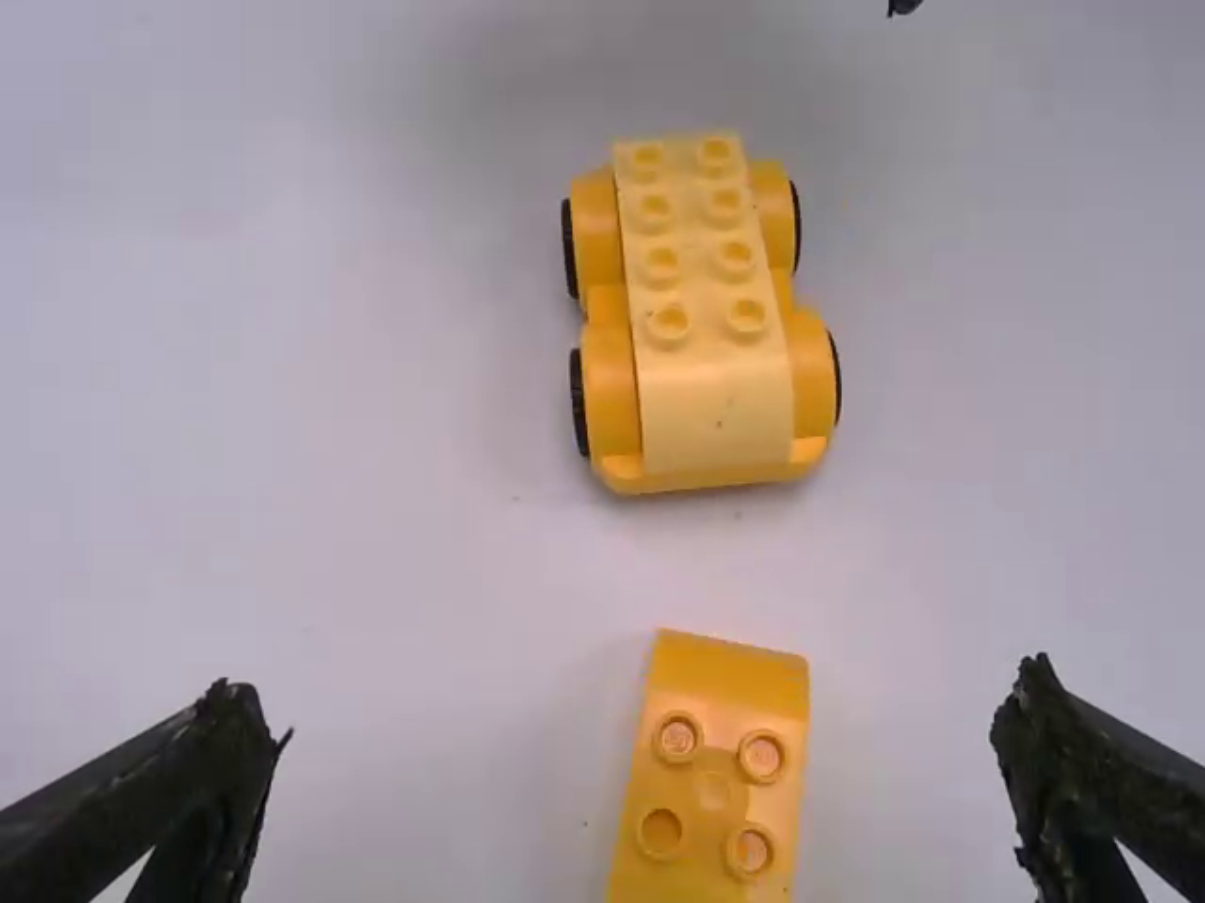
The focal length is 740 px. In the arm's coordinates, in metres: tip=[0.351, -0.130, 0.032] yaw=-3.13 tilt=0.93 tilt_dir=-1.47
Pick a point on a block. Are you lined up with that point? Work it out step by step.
Block: pixel (712, 783)
Going straight down, the gripper lands at: (652, 757)
Offset right in the image ~ 0.011 m
Offset up in the image ~ -0.005 m
Image right, in the arm's axes = (cos(yaw), sin(yaw)) = (cos(-3.13), sin(-3.13)) = (-1.000, -0.012)
Image up, in the arm's axes = (-sin(yaw), cos(yaw)) = (0.012, -1.000)
Move = offset right * image right + offset up * image up = 0.011 * (-1.000, -0.012) + (-0.005) * (0.012, -1.000) = (-0.011, 0.005) m
Target = tip + move = (0.351, -0.130) + (-0.011, 0.005) = (0.340, -0.125) m
Distance to move = sqrt((-0.011)**2 + 0.005**2) = 0.012 m
Lined up (within 0.02 m)? 0.012 < 0.02, so yes
